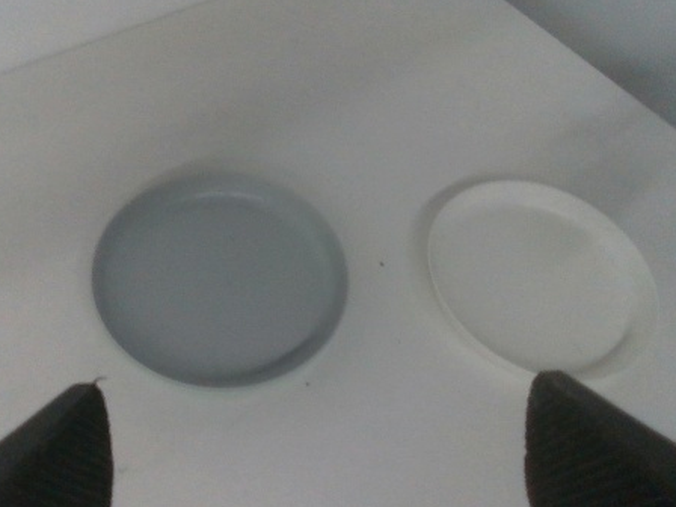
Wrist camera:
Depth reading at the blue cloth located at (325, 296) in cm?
blue cloth not found
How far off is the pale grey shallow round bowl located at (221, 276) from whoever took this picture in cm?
52.8cm
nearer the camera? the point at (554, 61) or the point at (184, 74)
the point at (184, 74)
